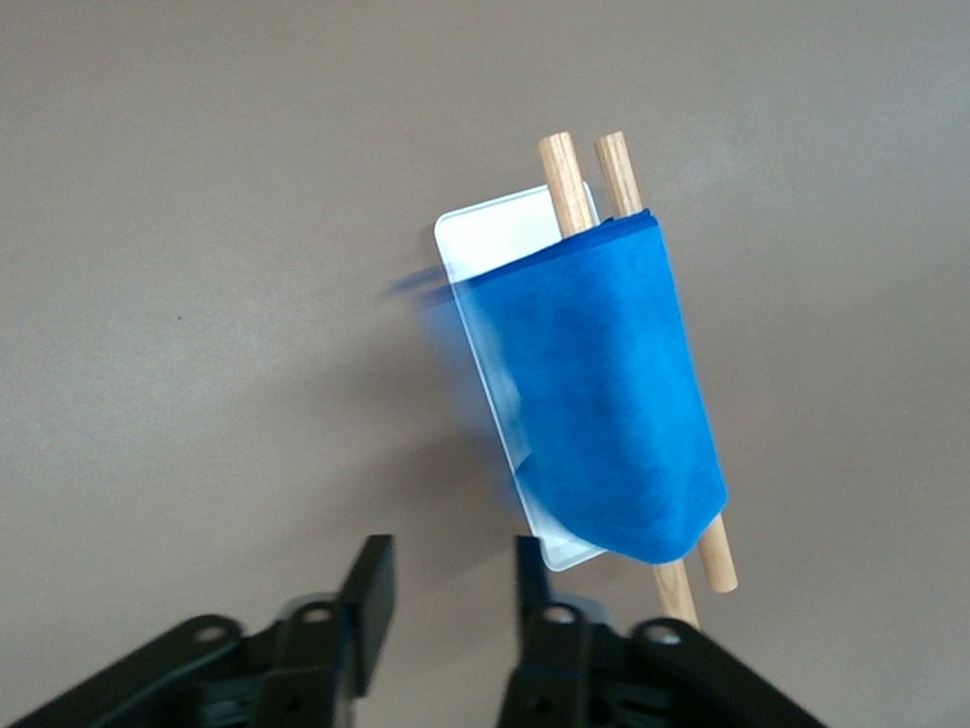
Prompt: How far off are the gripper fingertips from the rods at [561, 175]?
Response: 171 mm

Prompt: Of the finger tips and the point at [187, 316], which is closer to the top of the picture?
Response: the point at [187, 316]

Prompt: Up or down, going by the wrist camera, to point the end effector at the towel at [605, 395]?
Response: up

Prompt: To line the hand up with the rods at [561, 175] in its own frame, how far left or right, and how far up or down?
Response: right 40 mm, up 136 mm

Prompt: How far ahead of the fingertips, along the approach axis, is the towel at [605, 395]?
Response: 99 mm

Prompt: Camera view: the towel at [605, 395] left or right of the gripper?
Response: right

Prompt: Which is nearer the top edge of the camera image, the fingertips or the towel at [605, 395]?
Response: the towel at [605, 395]

